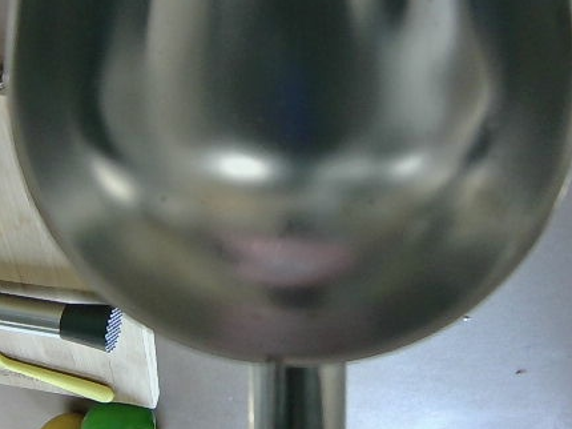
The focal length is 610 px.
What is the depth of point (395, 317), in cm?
9.2
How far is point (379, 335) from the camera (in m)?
0.091
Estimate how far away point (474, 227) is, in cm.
9.7
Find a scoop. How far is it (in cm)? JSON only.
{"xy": [293, 91], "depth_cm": 8.9}
